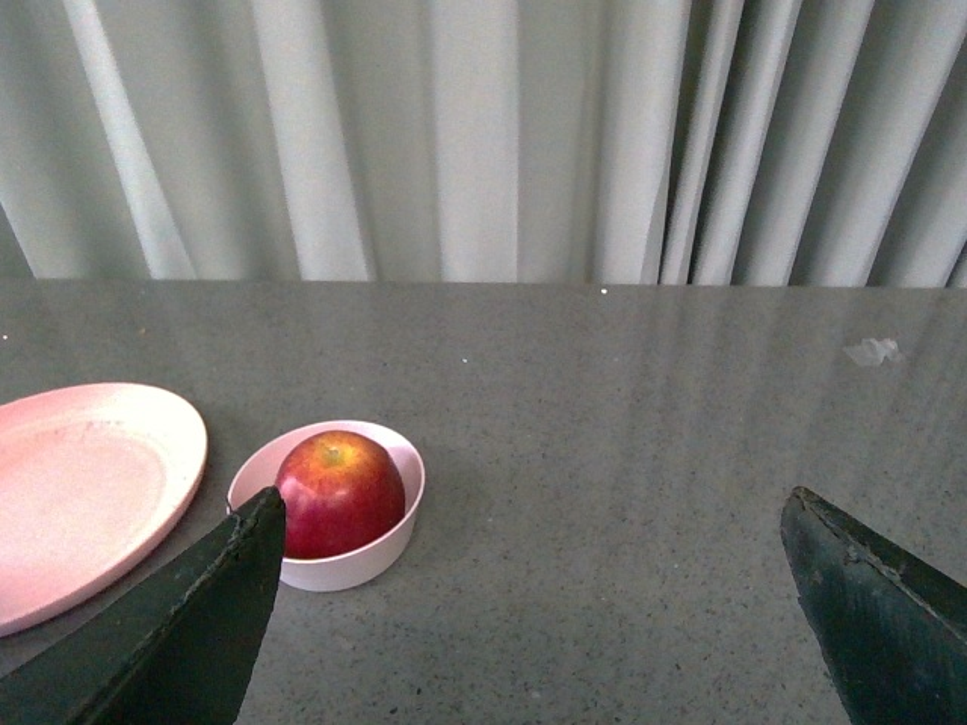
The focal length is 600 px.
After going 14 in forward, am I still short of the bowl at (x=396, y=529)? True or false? False.
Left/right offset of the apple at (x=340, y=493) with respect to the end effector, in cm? Left by 8.8 cm.
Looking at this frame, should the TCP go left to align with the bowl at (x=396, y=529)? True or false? True.
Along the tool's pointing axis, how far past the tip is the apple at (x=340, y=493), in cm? 17.9 cm.
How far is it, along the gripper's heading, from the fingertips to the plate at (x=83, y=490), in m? 0.247 m.
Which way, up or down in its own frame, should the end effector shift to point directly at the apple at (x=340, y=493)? Down.
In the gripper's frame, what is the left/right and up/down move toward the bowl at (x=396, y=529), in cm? Left by 5.9 cm, down by 18.5 cm.
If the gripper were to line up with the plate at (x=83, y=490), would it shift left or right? Left.
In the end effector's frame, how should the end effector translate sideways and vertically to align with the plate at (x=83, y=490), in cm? Left by 29.3 cm, down by 21.6 cm.
